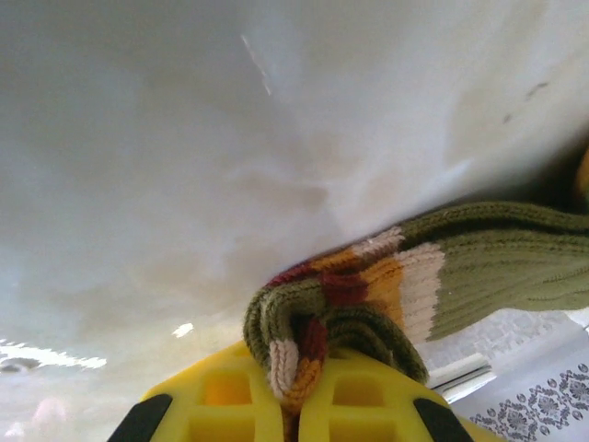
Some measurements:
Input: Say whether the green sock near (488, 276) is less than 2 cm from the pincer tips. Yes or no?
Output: No.
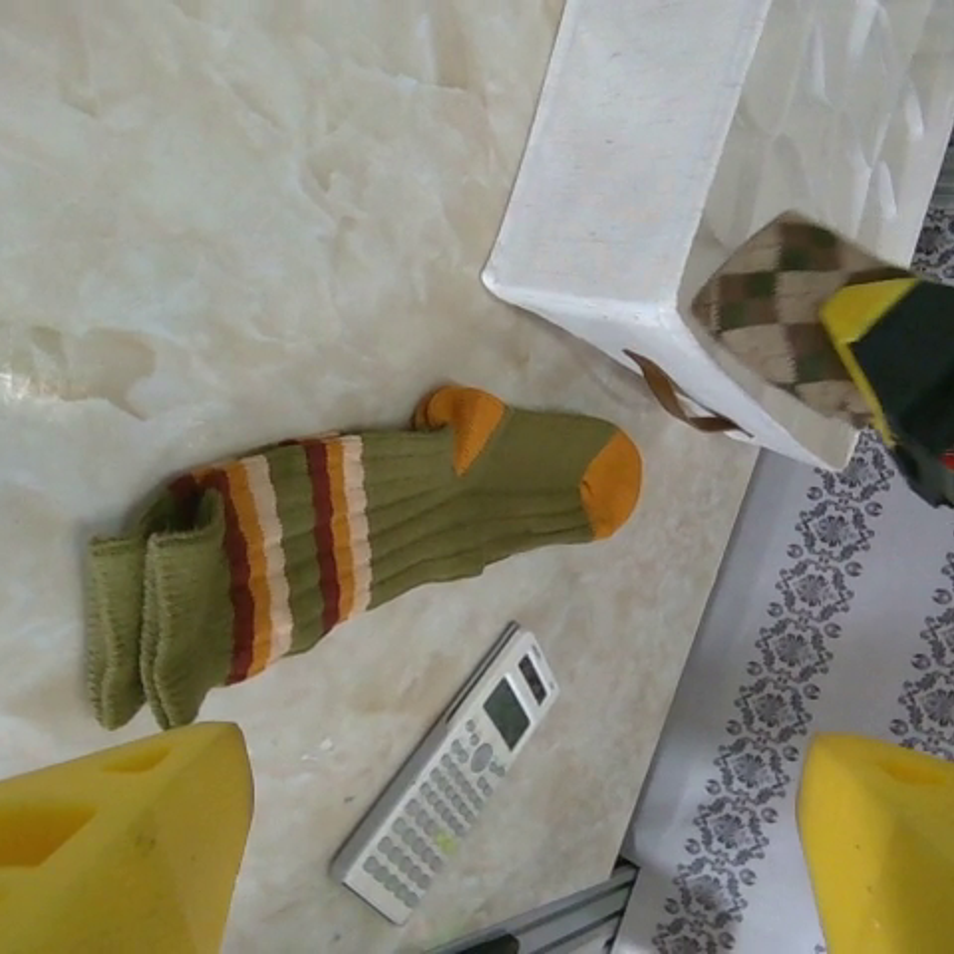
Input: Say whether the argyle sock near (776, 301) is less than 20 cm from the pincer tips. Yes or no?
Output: No.
